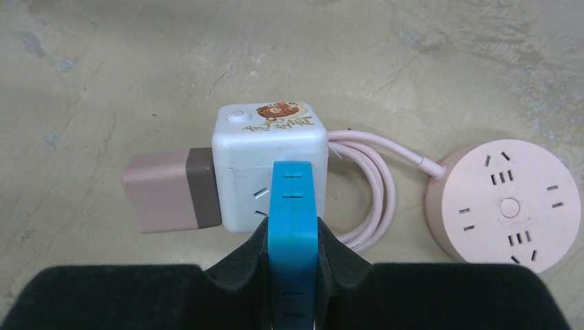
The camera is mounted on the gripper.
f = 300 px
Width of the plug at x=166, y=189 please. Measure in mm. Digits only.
44

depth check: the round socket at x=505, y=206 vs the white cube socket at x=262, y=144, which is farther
round socket

